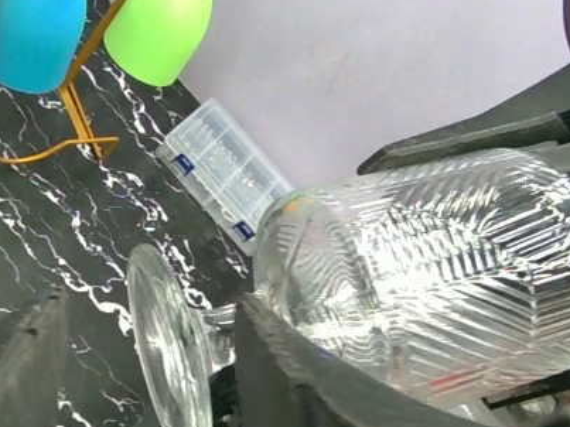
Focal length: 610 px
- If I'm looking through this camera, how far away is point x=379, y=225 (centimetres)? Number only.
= 16.1
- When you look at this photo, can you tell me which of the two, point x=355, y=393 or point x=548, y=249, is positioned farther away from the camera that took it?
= point x=548, y=249
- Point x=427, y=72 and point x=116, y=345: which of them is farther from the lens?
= point x=427, y=72
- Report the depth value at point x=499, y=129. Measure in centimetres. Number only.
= 20.9
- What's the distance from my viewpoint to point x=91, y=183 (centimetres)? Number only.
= 70.4
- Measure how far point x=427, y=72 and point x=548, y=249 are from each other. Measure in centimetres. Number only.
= 65.8
